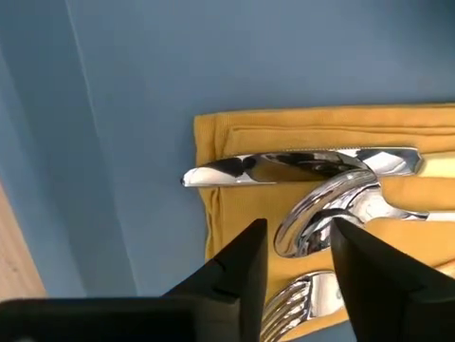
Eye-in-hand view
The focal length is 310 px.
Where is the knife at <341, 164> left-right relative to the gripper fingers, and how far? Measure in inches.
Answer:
0.7 in to the right
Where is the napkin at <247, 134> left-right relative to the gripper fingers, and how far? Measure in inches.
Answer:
0.6 in to the left
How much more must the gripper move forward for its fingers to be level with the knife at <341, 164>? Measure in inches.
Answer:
0.5 in
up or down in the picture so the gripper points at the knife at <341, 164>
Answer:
up
